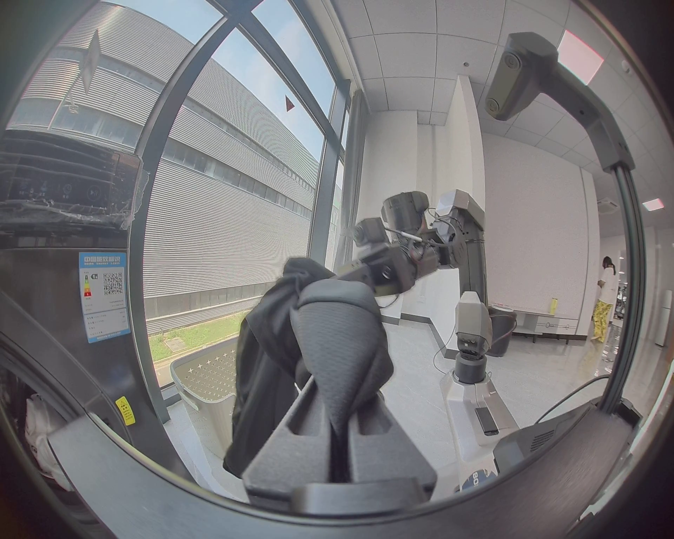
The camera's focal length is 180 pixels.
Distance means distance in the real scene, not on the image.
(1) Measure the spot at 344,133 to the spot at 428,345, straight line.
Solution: 7.4 ft
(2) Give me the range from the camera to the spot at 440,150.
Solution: 6.3 ft
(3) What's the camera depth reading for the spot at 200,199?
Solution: 2.1 ft
